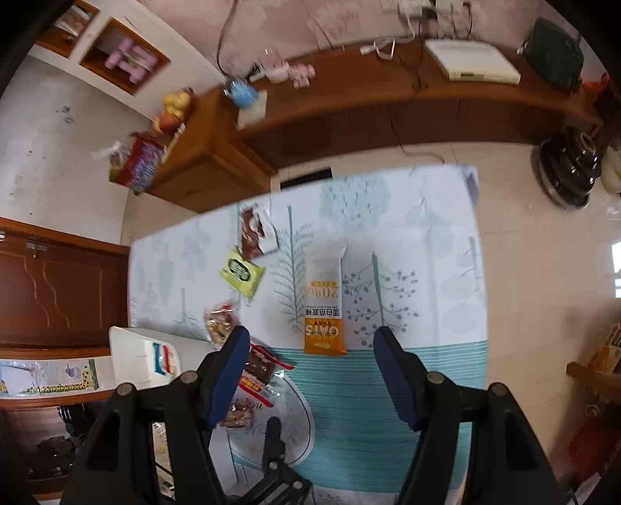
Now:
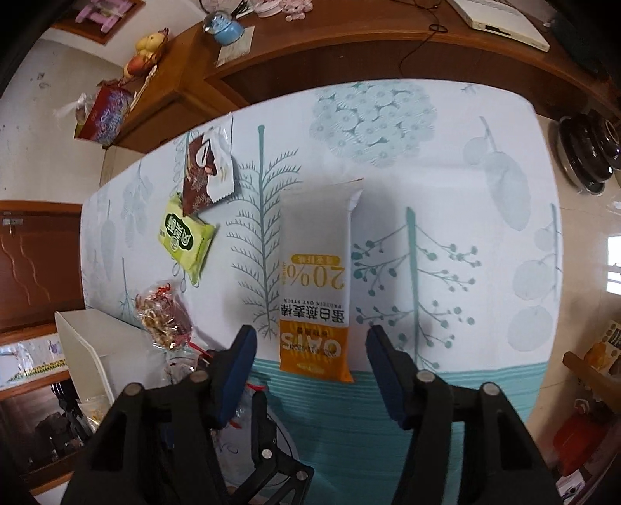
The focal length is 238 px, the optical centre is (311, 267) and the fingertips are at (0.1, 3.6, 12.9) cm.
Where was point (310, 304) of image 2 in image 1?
[321, 307]
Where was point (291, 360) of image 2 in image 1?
[311, 342]
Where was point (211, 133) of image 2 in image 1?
[258, 209]
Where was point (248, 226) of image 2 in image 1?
[284, 268]
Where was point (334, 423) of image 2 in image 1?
[340, 391]
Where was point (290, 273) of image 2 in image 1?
[310, 291]
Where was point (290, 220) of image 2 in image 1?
[309, 263]
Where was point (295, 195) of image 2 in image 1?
[312, 251]
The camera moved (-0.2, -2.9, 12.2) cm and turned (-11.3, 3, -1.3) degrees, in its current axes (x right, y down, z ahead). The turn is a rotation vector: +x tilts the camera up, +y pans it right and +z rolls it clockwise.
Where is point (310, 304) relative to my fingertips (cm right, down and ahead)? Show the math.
In image 1: (321, 307)
Lens distortion: small
Corrected for the turn = (321, 307) rotated by (11.3, -3, 1.3) degrees = (308, 260)
Disparity in y = 260 - 304 = -44 px
Pixels from centre = 260 - 267 = -7 px
Depth = (focal length · move down - pixels from centre · move ahead) / disparity = (238 · (-2.9) - (-7) · 12.2) / (-44) = (-690.2 - (-85.4)) / (-44) = -604.8 / (-44) = 13.7 cm
Right of the camera = (x - centre x) · depth / focal length = (310 - 311) · 13.7 / 238 = -0.1 cm
Down from the camera = (y - centre y) · depth / focal length = (304 - 267) · 13.7 / 238 = 2.1 cm
Offset = (right, down, depth) - fingertips = (-0.1, 2.1, 13.7) - (0.1, 3.6, 12.9) = (-0.2, -1.5, 0.8) cm
Would the fingertips close on that exact spot? maybe
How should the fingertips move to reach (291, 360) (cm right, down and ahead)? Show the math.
In image 1: (311, 342)
Lens distortion: small
Corrected for the turn = (311, 342) rotated by (11.3, -3, 1.3) degrees = (298, 293)
Disparity in y = 293 - 360 = -67 px
Pixels from centre = 293 - 267 = 26 px
Depth = (focal length · move down - pixels from centre · move ahead) / disparity = (238 · (-2.9) - 26 · 12.2) / (-67) = (-690.2 - 317.2) / (-67) = -1007.4 / (-67) = 15.0 cm
Right of the camera ≈ -1.3 cm
Down from the camera ≈ 6.3 cm
Offset = (right, down, depth) - fingertips = (-1.3, 6.3, 15.0) - (0.1, 3.6, 12.9) = (-1.4, 2.7, 2.1) cm
Would the fingertips close on that exact spot? no
